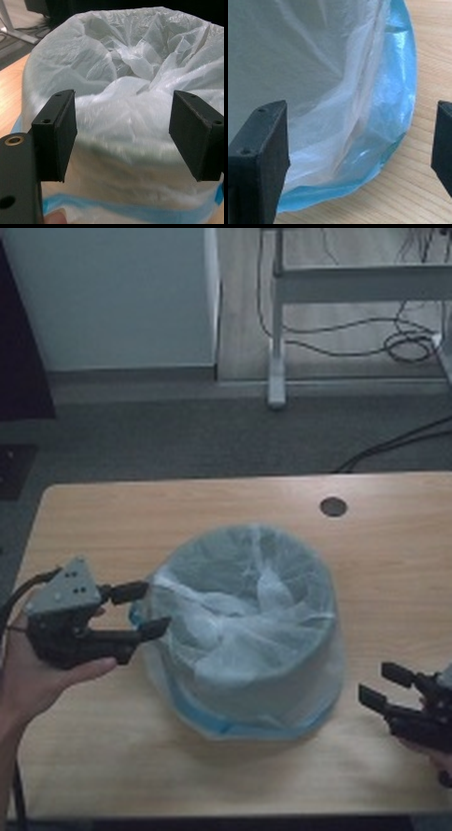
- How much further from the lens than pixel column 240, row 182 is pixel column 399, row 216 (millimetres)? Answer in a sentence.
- Pixel column 399, row 216 sits 105 millimeters further back.
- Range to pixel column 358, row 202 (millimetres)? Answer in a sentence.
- The camera is 191 millimeters from pixel column 358, row 202.
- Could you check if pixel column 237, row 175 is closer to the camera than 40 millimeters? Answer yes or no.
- No
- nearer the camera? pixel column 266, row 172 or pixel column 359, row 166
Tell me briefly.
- Closer: pixel column 266, row 172
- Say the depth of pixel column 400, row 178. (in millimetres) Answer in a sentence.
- Pixel column 400, row 178 sits about 197 millimeters away.
